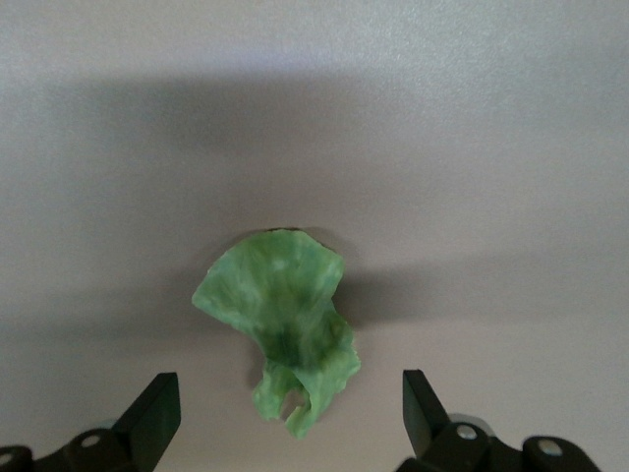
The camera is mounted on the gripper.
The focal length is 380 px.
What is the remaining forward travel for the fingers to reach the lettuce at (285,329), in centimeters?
2.4 cm
